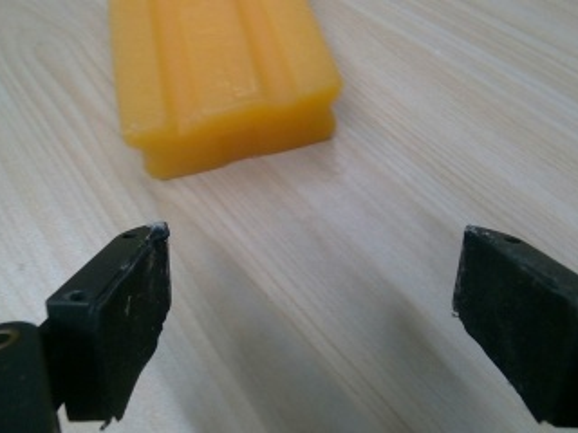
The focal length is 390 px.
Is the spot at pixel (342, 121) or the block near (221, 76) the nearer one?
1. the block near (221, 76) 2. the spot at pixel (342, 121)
1. the block near (221, 76)
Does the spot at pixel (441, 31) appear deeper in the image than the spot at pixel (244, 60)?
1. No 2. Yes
2. Yes
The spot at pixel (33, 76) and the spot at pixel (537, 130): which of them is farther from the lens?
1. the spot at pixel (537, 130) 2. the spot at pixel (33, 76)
2. the spot at pixel (33, 76)
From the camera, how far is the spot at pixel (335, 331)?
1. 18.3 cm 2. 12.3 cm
2. 12.3 cm
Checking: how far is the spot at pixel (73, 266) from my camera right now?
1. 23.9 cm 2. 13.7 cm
2. 13.7 cm
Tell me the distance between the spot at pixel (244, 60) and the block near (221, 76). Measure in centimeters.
1.0 cm.
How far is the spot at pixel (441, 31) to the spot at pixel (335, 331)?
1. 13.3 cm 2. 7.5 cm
1. 13.3 cm
